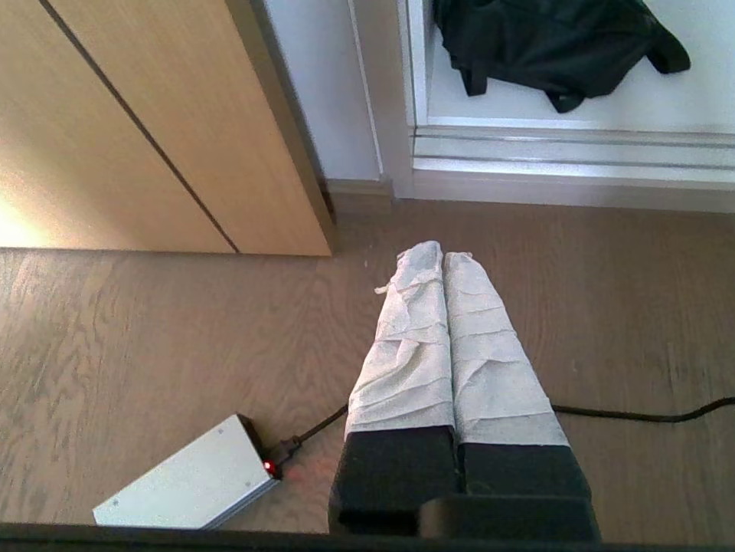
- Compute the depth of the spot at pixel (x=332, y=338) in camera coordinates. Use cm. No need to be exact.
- 77cm.
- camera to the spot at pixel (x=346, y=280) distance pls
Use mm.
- 812mm.
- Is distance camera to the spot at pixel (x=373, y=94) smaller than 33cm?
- Nope.
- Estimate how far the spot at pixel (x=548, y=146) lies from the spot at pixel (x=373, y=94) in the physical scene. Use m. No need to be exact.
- 0.33m.
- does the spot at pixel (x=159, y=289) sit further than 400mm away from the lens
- Yep.
